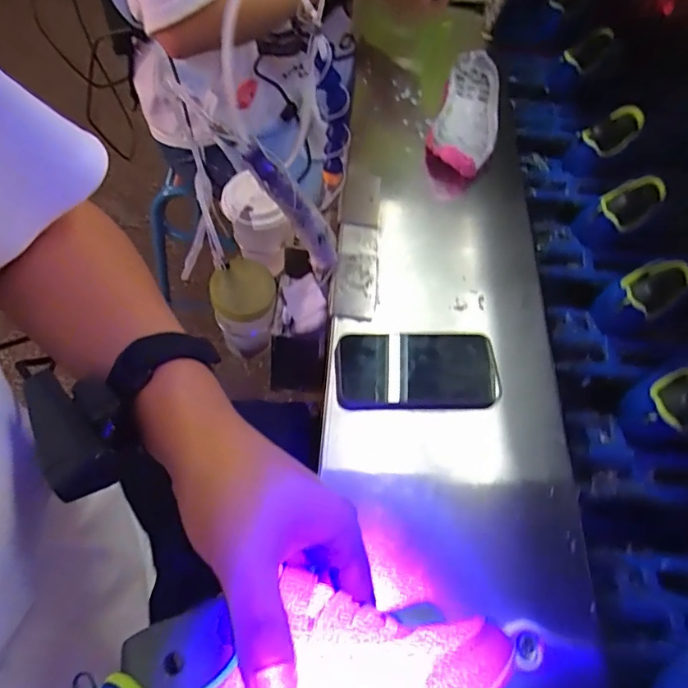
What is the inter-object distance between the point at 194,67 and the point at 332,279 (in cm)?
39.6

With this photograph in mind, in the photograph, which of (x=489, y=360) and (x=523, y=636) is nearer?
(x=523, y=636)

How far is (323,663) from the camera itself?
20.7cm

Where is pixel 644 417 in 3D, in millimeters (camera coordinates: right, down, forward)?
(307, 75, 493)

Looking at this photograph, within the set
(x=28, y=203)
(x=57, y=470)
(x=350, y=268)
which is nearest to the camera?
(x=57, y=470)

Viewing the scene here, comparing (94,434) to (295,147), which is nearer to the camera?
(94,434)

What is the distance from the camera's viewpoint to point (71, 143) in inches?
11.00

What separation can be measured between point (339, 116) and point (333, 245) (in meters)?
0.151

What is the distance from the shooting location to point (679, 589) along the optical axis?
46.1 cm

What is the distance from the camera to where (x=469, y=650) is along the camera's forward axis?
0.219 m

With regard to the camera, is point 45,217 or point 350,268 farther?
point 350,268

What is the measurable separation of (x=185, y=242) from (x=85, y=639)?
81.7cm

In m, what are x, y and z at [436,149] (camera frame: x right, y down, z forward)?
(0.122, -0.257, 0.637)

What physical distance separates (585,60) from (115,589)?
3.381ft

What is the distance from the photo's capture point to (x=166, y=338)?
0.897ft

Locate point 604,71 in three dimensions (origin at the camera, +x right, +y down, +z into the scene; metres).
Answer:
(0.443, -0.463, 0.822)

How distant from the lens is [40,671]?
314mm

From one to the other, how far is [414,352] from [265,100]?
1.710 feet

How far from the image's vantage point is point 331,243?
538 mm

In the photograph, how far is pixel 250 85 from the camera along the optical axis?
0.703 metres

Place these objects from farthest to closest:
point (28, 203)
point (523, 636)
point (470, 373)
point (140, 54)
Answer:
point (140, 54) > point (470, 373) > point (523, 636) > point (28, 203)

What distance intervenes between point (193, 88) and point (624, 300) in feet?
2.160

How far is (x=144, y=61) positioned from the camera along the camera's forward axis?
73.3cm
